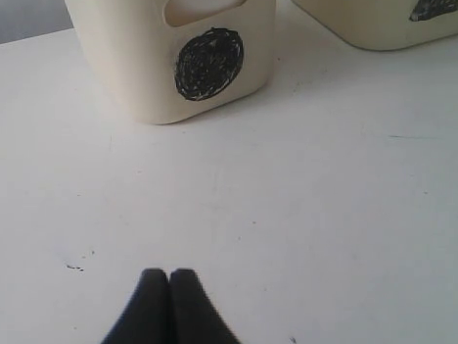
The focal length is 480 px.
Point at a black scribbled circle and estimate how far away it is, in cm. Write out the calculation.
Position in the image: (209, 62)
Opposite edges: (175, 82), (243, 46)
Apparent size = sqrt((243 - 175)**2 + (82 - 46)**2) = 77 px
Actual size ~ 7.0 cm
Depth = focal length * actual size / apparent size = 480 * 7.0 / 77 = 43.6 cm
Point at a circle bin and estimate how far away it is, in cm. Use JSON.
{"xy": [170, 69], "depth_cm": 42.0}
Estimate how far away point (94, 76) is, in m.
0.576
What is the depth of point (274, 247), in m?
0.327
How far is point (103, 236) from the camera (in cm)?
36.3
